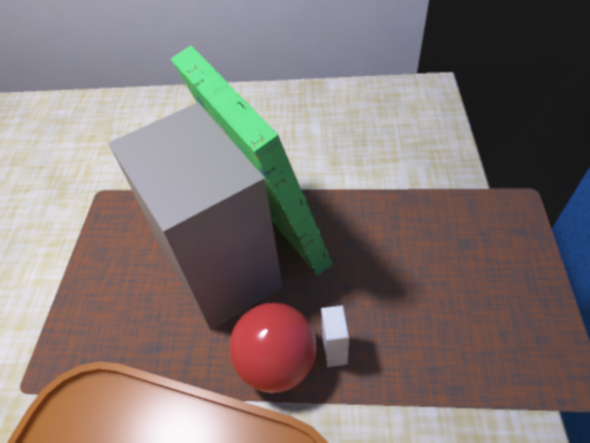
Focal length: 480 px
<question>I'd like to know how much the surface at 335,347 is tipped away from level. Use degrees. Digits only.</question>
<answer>90</answer>
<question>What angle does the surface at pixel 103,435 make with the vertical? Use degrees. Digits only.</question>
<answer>90</answer>
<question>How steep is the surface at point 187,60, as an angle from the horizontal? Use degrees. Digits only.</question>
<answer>12</answer>
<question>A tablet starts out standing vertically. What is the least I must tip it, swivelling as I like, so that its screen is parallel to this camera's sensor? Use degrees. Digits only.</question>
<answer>53</answer>
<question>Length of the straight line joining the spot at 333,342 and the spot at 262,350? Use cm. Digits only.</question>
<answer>5.4</answer>
